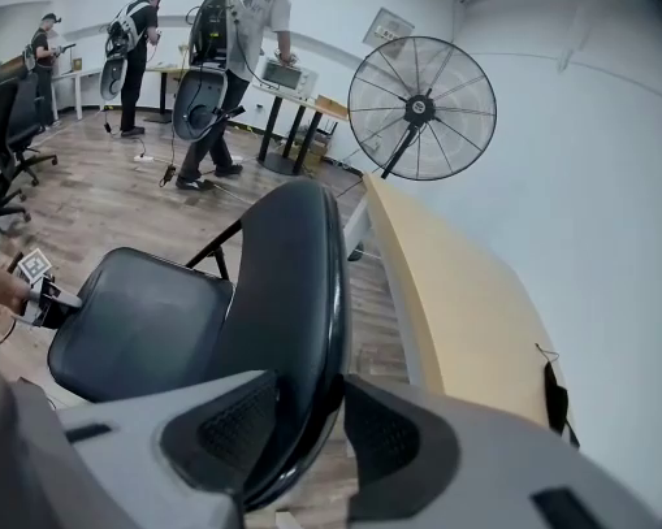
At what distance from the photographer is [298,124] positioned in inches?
81.04

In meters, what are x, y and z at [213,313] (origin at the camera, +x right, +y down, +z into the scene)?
(-0.296, 0.123, 0.437)

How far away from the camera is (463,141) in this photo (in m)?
0.878

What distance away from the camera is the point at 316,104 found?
5.142ft

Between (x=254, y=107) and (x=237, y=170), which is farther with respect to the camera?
(x=254, y=107)

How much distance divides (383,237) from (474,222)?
1281 mm

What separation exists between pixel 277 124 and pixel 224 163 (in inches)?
62.30

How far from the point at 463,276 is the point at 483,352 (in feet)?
0.591

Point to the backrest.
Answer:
[297, 287]

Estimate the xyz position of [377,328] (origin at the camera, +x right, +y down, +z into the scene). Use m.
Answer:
(0.302, 0.400, 1.202)

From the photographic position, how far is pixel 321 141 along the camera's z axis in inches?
99.05

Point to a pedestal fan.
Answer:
(422, 108)

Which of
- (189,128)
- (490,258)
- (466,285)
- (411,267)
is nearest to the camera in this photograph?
(411,267)

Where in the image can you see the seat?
(146, 319)

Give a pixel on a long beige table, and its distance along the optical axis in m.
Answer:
(451, 300), 0.292 m

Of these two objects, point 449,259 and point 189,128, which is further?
point 189,128

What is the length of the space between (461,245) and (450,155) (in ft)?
2.439

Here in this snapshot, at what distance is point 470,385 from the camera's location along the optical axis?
0.631ft

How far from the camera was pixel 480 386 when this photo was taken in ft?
0.653

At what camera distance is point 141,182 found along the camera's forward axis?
1.064 meters

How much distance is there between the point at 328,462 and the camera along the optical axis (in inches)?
23.89
